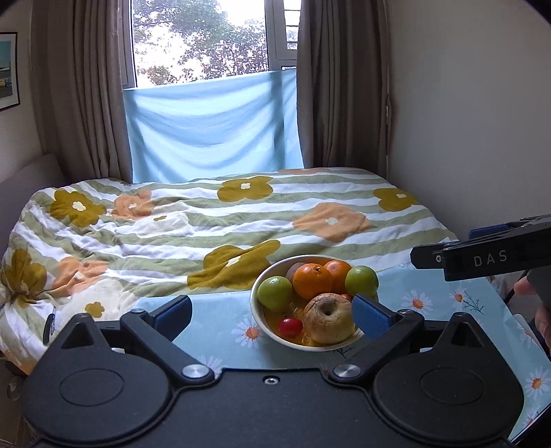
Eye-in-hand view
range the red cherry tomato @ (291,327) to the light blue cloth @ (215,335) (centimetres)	11.7
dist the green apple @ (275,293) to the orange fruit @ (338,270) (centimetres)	10.8
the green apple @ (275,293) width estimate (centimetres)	5.0
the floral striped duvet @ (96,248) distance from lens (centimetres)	87.5
